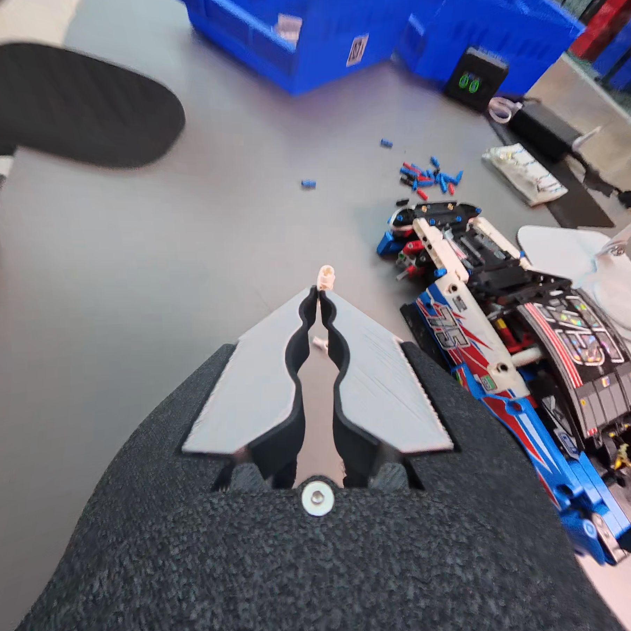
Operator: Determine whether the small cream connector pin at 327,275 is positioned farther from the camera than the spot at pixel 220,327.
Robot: nope
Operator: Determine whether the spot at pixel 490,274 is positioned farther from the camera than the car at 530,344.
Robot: yep
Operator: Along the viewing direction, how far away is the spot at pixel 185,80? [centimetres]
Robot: 33.2 cm
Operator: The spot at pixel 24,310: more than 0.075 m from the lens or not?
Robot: yep
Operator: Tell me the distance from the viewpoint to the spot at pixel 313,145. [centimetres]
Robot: 32.9 cm
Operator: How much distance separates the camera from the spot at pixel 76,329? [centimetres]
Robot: 18.5 cm
